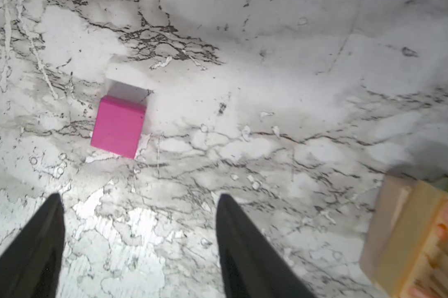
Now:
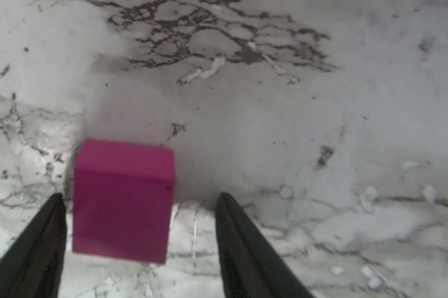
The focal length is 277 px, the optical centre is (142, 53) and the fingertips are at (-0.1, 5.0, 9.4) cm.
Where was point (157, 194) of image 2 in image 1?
[136, 117]
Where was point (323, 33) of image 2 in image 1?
[215, 46]
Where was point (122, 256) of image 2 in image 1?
[119, 158]
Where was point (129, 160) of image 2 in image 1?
[124, 103]
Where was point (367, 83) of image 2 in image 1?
[238, 71]
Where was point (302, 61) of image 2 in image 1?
[207, 59]
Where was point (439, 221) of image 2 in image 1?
[284, 147]
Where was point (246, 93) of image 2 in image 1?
[181, 74]
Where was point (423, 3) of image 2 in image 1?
[259, 34]
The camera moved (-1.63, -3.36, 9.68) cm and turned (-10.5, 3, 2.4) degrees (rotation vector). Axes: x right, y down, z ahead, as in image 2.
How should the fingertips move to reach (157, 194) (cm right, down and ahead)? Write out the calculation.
Match in image 1: (136, 117)
Lens distortion: small
With the camera's turn undone = (136, 117) rotated by (10.5, -3, -2.4) degrees = (123, 66)
Parallax in y = 66 - 194 = -128 px
Pixels from centre = 66 - 53 = 13 px
Depth = (focal length × move down - pixels from centre × move ahead) / parallax = (277 × (-3.36) - 13 × 9.68) / (-128) = (-930.72 - 125.84) / (-128) = -1056.56 / (-128) = 8.3 cm
Right of the camera ≈ 0.4 cm
Down from the camera ≈ 4.0 cm
Offset = (right, down, depth) - fingertips = (0.4, 4.0, 8.3) - (-0.1, 5.0, 9.4) = (0.5, -1.0, -1.1) cm
If I closed now, would that point be between the fingertips? maybe
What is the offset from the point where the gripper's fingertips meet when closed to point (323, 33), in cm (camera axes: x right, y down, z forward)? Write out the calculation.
Match in image 1: (215, 46)
Lens distortion: small
With the camera's turn undone = (215, 46) rotated by (10.5, -3, -2.4) degrees = (200, -8)
Parallax in x = 200 - 323 = -123 px
Pixels from centre = 200 - 142 = 58 px
Depth = (focal length × move right - pixels from centre × move ahead) / parallax = (277 × (-1.63) - 58 × 9.68) / (-123) = (-451.51 - 561.44) / (-123) = -1012.95 / (-123) = 8.2 cm
Right of the camera = (x - centre x) × depth / focal length = (323 - 142) × 8.2 / 277 = 5.4 cm
Down from the camera = (y - centre y) × depth / focal length = (33 - 53) × 8.2 / 277 = -0.6 cm
Offset = (right, down, depth) - fingertips = (5.4, -0.6, 8.2) - (-0.1, 5.0, 9.4) = (5.5, -5.6, -1.2) cm
If I closed now, would that point be between the fingertips? no
